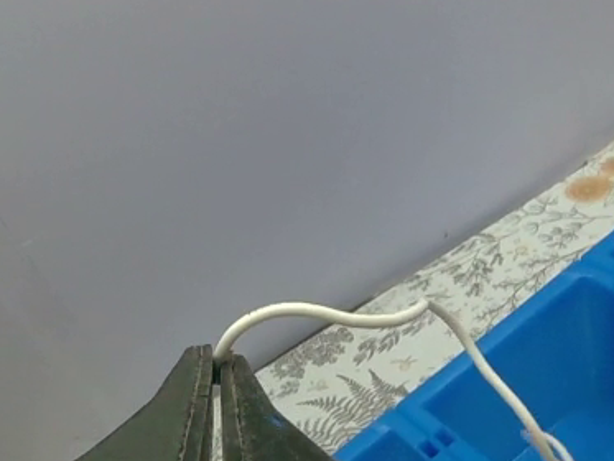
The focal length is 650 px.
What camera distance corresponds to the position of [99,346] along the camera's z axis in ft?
1.69

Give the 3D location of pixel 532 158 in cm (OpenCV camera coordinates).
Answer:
(21.4, -6.7, 66.0)

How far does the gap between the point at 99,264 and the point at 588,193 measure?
45.3cm

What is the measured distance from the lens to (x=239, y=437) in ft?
0.30

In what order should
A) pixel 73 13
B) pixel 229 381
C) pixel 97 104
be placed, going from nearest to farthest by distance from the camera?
pixel 229 381 < pixel 73 13 < pixel 97 104

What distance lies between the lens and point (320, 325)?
0.62m

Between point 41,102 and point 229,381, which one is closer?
point 229,381

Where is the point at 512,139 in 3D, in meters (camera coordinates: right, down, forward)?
(0.189, -0.083, 0.638)

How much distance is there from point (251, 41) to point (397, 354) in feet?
0.92

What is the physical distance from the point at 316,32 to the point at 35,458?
1.393 ft

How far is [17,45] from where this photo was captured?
0.40 m

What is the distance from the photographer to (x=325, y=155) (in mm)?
545

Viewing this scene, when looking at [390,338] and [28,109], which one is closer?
[28,109]

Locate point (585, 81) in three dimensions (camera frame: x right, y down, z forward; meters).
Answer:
(0.257, -0.137, 0.651)

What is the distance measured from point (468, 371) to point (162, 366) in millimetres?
278

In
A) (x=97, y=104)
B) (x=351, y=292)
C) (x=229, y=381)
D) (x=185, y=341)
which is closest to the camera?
(x=229, y=381)

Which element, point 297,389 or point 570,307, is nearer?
point 570,307

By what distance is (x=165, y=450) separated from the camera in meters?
0.08

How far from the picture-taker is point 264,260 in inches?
21.97

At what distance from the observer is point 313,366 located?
57.9 centimetres

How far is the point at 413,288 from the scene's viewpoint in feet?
2.02

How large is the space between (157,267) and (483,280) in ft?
0.95

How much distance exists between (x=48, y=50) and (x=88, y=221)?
0.12 m
